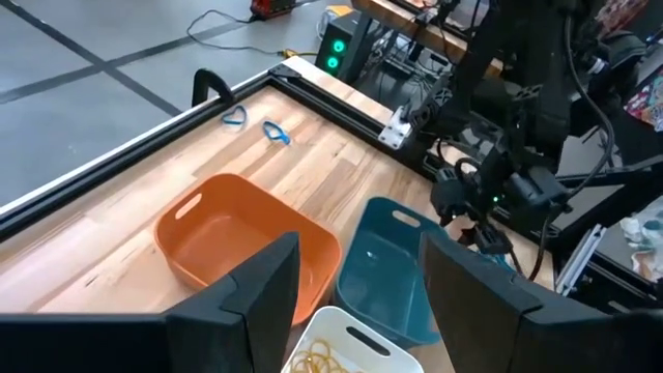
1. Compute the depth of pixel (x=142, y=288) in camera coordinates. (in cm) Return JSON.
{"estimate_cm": 40.2}
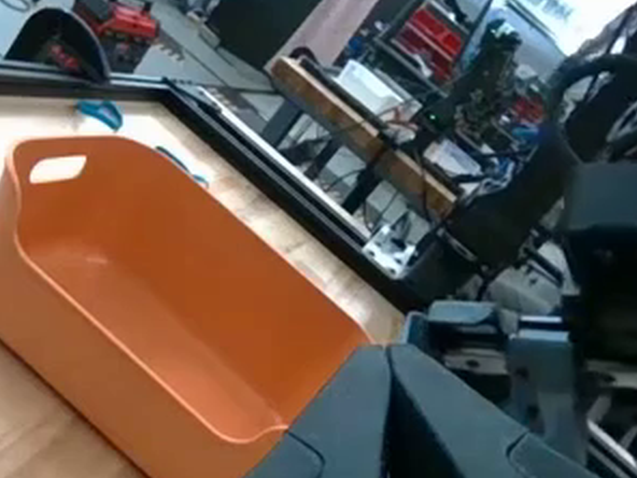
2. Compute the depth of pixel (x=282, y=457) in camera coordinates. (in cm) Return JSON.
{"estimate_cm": 6.8}
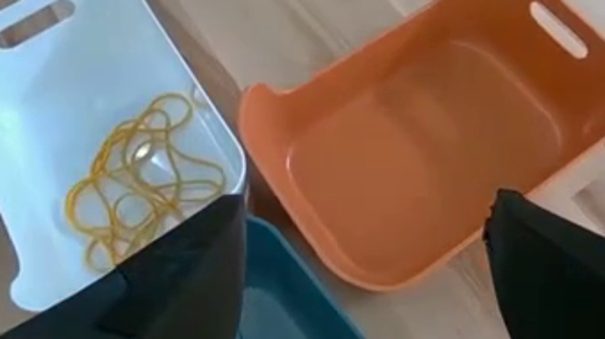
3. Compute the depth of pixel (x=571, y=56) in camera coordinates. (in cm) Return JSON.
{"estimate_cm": 35.2}
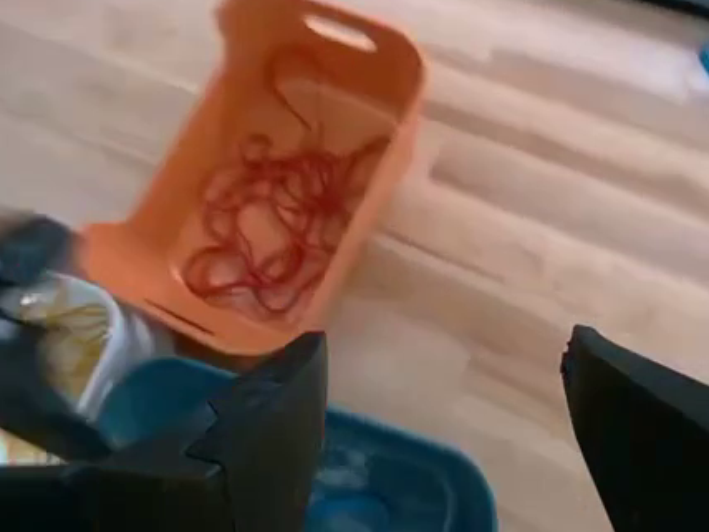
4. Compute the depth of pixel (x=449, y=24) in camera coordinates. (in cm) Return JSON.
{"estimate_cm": 39.7}
